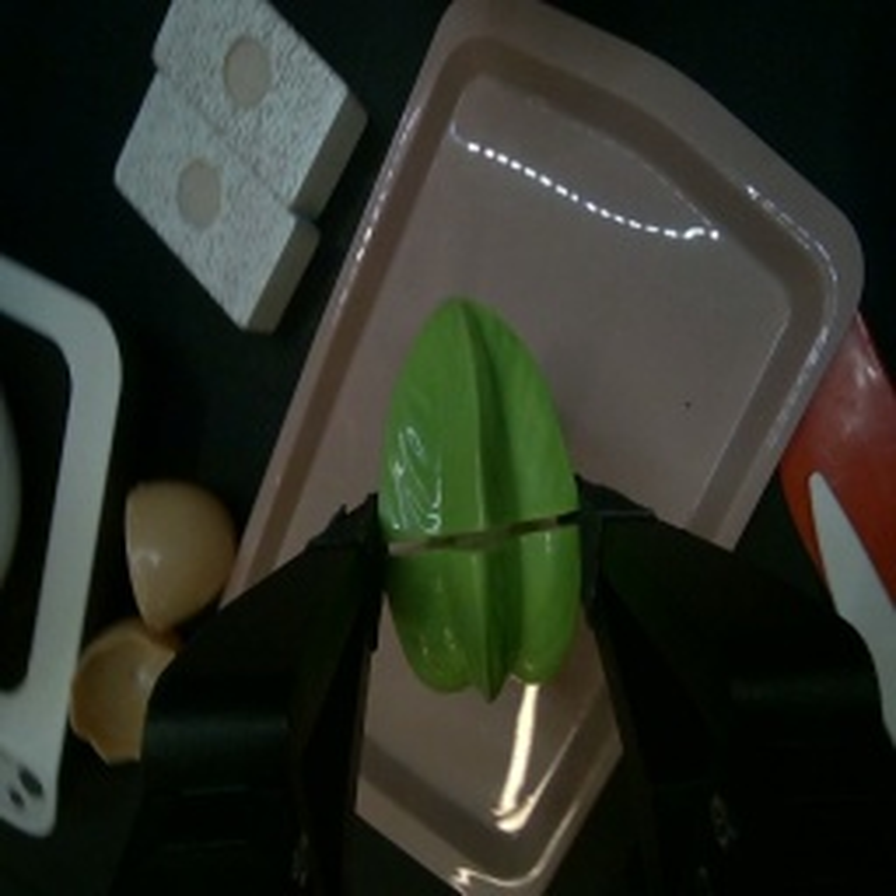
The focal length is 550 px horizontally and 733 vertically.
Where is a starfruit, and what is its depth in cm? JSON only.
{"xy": [477, 484], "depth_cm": 11.1}
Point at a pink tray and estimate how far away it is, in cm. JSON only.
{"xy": [684, 295], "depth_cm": 18.4}
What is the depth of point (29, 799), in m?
0.234
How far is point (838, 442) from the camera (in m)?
0.174
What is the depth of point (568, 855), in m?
0.208
